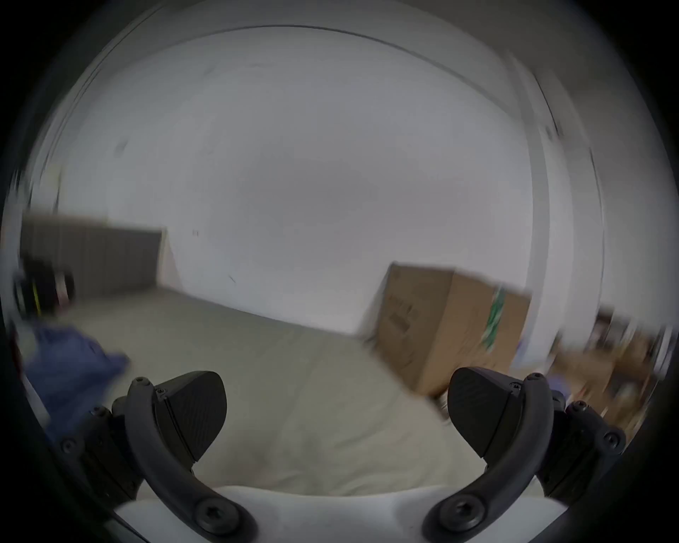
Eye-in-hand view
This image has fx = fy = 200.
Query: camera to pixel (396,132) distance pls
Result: About 62 cm.
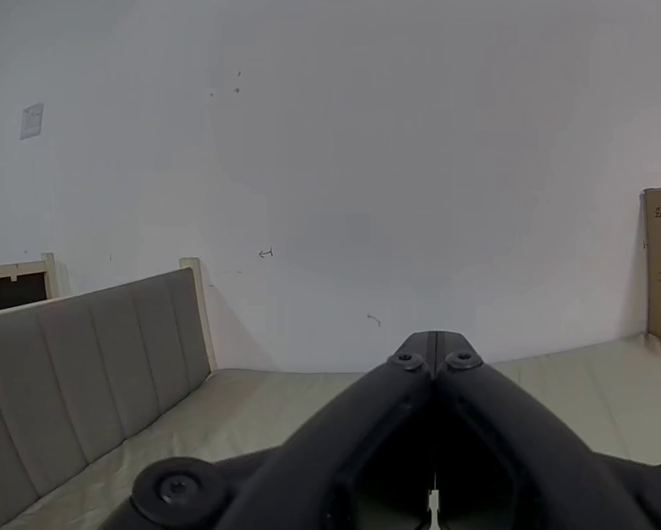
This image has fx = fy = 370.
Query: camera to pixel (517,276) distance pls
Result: About 92 cm.
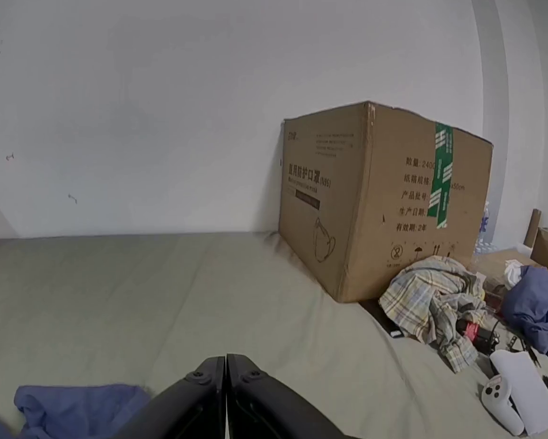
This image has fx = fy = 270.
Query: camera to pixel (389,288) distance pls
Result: About 62 cm.
